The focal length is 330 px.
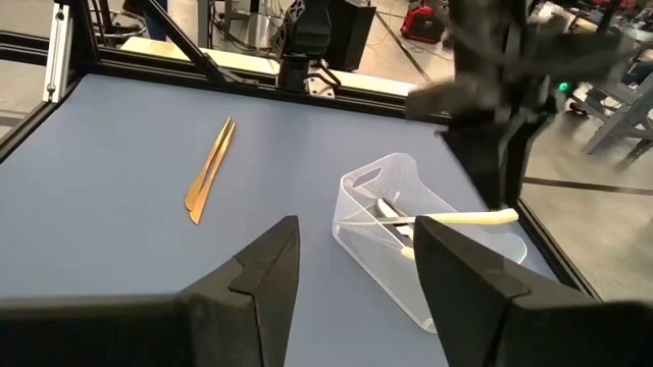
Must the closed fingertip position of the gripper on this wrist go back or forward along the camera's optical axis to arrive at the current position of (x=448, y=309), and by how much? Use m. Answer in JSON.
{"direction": "back", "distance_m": 0.026}

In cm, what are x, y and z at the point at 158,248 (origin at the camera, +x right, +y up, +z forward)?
(-18.3, -7.3, 36.1)

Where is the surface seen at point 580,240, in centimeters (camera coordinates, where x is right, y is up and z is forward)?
(147.4, -33.9, 190.7)

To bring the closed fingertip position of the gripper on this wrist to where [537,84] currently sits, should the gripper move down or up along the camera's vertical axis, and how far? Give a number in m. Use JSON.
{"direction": "up", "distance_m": 0.091}

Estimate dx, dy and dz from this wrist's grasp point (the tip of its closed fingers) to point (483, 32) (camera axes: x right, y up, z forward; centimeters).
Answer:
(10.7, 13.1, 13.8)

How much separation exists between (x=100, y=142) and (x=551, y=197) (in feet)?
8.23

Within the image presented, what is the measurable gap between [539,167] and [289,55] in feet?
8.13

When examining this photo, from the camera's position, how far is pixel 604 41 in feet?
0.70

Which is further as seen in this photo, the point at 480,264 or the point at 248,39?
the point at 248,39

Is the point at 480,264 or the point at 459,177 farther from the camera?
the point at 459,177

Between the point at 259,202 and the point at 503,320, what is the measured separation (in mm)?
401

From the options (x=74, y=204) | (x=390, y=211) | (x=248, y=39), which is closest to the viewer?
(x=74, y=204)

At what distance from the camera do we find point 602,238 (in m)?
1.97

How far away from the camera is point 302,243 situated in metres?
0.41

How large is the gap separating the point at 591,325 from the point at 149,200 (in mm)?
442

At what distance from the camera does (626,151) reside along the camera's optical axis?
302.6 cm

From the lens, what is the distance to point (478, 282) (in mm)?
69

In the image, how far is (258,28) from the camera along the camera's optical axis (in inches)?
119.28

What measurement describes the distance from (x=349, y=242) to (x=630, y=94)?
3290 millimetres

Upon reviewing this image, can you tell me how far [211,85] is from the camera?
2.047 ft

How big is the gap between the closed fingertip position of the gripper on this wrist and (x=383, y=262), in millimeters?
275

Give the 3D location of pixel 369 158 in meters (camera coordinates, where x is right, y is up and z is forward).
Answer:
(0.076, 0.040, 0.574)

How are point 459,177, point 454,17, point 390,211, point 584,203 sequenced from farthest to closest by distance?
point 584,203 > point 459,177 > point 390,211 > point 454,17

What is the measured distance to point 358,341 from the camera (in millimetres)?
332

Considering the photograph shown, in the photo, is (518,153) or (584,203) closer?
(518,153)

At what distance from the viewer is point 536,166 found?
96.51 inches
